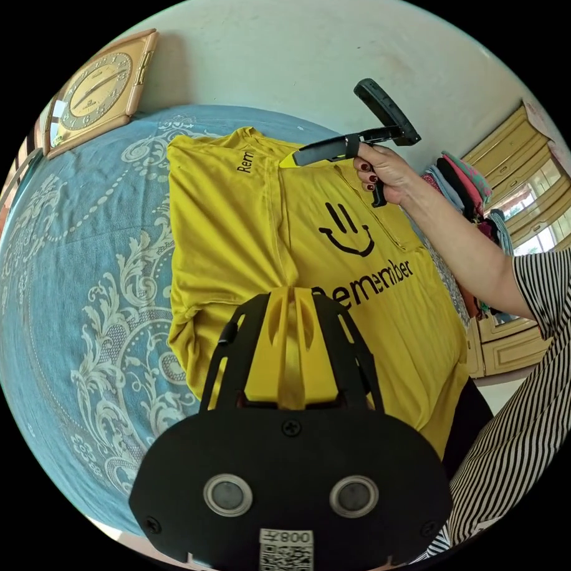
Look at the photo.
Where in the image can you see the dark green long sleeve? can't see any dark green long sleeve
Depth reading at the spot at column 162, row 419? around 0.157 metres
